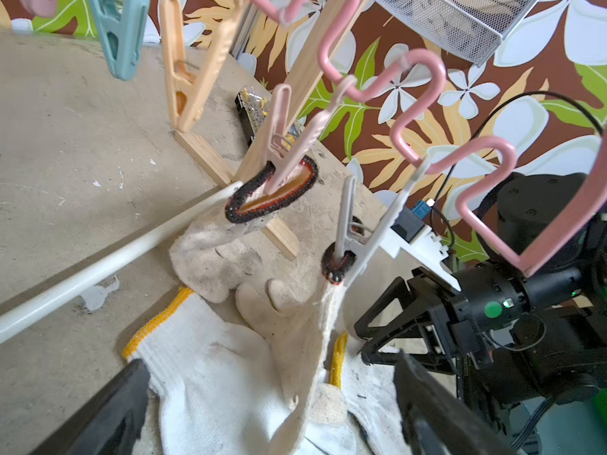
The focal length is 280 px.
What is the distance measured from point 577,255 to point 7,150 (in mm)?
484

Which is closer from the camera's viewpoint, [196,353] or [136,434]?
[136,434]

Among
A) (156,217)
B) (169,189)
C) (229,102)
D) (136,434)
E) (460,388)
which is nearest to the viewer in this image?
(136,434)

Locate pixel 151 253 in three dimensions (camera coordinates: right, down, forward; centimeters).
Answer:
(-14.5, 2.3, 25.3)

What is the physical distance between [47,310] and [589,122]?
2.558ft

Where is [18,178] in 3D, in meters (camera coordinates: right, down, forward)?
(-0.245, -0.039, 0.214)

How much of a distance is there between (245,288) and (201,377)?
9.1 centimetres

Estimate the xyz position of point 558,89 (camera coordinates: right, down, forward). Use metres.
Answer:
(0.438, -0.225, 0.524)

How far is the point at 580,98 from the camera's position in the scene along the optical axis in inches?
20.38

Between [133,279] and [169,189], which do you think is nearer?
[133,279]

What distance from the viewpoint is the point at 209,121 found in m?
0.43

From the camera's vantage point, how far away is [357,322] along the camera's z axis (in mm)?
343

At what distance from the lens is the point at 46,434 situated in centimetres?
15.3

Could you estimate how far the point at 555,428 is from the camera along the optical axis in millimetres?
507

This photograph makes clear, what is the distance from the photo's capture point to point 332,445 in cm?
25.2

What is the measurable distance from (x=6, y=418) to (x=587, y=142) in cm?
80.7

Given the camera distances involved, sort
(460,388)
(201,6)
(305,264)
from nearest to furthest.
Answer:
(305,264)
(460,388)
(201,6)

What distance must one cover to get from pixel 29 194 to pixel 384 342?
0.35m

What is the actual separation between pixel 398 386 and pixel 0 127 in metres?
0.36

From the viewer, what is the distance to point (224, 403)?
0.705 feet

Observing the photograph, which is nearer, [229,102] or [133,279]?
[133,279]

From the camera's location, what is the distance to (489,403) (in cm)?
42.6

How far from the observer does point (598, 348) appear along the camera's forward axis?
0.36 m
